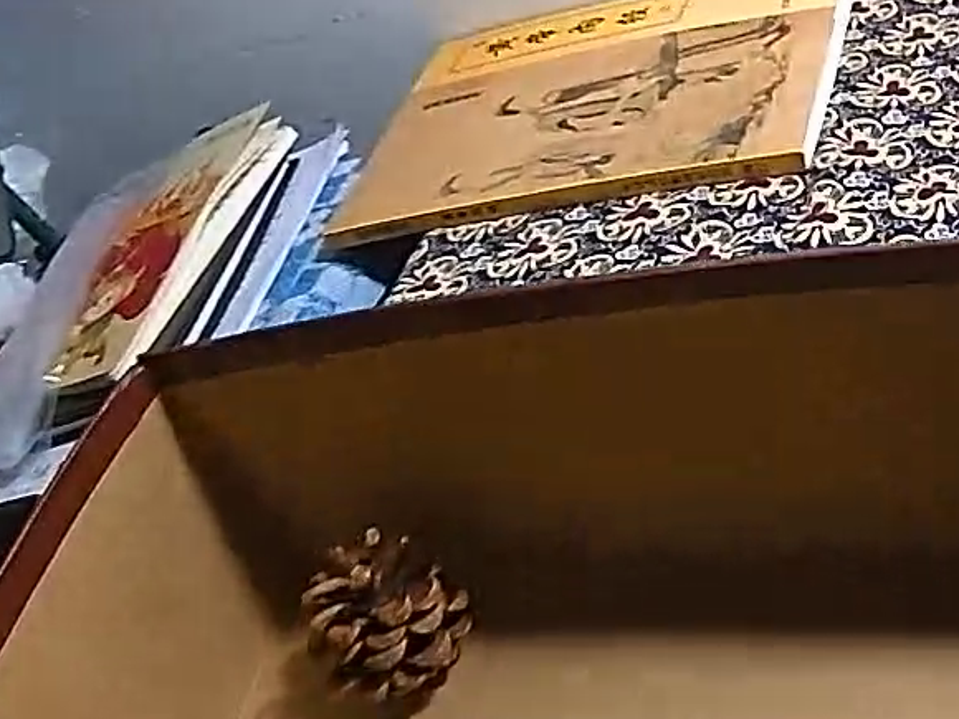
Is the brown pine cone too wide for a 3cm grip? Return a boolean.
true

Left or right: which way does the open cardboard box at 696,285 travel to reach the brown pine cone in this shot?
left

On screen, is the brown pine cone positioned down or up compared with the open cardboard box at 696,285?
down

